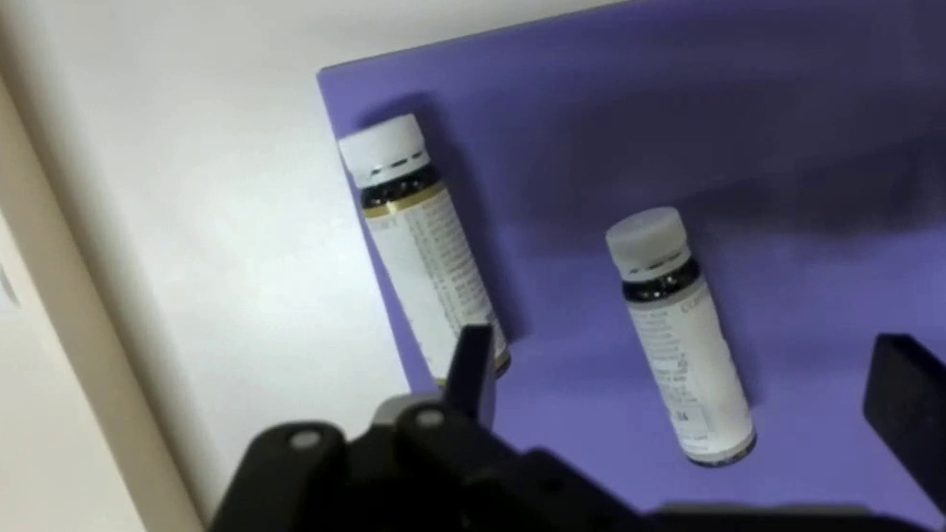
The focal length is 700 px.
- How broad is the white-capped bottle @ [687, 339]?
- 0.9 inches
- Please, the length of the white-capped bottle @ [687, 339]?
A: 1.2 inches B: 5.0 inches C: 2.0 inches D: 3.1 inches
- D: 3.1 inches
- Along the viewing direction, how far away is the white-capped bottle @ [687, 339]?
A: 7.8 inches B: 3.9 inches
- A: 7.8 inches
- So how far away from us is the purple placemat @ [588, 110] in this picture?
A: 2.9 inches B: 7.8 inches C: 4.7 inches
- B: 7.8 inches
